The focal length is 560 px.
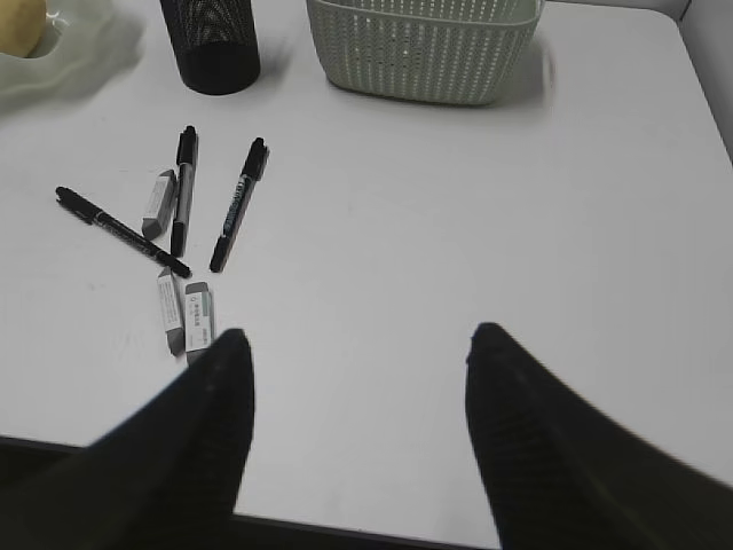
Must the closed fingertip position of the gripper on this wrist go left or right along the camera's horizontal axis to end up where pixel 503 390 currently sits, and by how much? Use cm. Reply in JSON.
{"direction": "right", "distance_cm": 2.4}

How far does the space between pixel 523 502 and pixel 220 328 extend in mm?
300

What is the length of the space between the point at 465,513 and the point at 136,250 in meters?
0.28

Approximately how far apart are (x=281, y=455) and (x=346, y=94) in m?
0.32

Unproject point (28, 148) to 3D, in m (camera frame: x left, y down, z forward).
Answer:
(0.276, -0.086, 0.459)

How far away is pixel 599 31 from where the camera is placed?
57.5 cm

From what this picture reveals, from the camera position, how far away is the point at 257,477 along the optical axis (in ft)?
1.01

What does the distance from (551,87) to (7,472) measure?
50.1cm

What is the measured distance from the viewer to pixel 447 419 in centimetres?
32.9

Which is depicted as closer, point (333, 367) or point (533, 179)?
point (333, 367)

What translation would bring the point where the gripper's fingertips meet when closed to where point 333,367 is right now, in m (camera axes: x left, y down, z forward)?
(0.021, 0.045, 0.227)

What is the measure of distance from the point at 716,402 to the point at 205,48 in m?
0.46

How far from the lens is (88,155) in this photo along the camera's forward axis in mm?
456

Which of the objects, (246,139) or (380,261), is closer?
(380,261)

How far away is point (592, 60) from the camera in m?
0.55

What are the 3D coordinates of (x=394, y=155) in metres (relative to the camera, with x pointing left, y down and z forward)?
(-0.021, -0.081, 0.463)

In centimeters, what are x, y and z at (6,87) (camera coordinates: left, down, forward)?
(31.3, -14.4, 48.9)

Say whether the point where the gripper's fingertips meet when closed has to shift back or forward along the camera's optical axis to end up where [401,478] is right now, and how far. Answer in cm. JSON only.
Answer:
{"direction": "forward", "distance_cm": 18.8}

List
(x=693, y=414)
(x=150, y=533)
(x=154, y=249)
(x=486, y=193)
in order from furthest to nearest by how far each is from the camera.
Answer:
(x=486, y=193) → (x=154, y=249) → (x=693, y=414) → (x=150, y=533)

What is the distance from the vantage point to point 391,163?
45.7 cm

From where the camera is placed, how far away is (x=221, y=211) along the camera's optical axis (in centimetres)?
42.3

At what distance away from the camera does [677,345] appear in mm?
361

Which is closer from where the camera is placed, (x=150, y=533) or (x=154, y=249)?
(x=150, y=533)

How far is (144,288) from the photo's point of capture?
0.38 meters

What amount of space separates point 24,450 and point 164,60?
36.4cm

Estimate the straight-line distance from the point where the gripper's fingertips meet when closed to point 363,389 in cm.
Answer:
22.6

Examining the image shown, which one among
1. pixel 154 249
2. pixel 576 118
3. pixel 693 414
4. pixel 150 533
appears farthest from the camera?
pixel 576 118
